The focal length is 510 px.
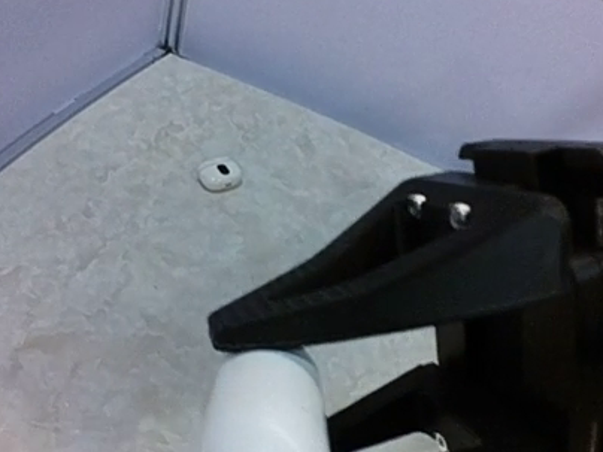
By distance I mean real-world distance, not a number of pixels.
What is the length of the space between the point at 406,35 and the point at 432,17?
0.165ft

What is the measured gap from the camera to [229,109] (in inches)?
30.00

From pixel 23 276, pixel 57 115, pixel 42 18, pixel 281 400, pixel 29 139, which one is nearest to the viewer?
pixel 281 400

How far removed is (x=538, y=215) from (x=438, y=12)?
27.56 inches

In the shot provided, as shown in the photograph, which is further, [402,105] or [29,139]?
[402,105]

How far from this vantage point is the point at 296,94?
2.883 ft

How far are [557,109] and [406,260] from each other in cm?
73.9

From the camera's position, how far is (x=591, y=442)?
11.3 centimetres

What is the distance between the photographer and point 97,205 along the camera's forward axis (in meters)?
0.57

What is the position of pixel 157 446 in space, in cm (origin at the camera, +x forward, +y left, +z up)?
(39.5, 12.4, -18.7)

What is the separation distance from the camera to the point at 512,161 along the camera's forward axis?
5.13 inches

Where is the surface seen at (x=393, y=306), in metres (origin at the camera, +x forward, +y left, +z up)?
(0.104, -0.019, -0.017)

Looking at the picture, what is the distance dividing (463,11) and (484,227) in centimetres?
69.1

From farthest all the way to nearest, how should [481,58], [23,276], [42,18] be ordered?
1. [481,58]
2. [42,18]
3. [23,276]

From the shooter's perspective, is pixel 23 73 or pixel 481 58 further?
pixel 481 58

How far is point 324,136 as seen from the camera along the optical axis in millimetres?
770

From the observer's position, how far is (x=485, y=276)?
0.330 feet

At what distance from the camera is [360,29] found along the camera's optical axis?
2.504ft

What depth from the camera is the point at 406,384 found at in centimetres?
16.2

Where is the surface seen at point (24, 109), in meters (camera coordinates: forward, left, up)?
(0.615, 0.379, 0.160)

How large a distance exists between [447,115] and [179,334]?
0.56 m

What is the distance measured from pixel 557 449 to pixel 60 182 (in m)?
0.60

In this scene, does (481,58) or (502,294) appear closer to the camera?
(502,294)
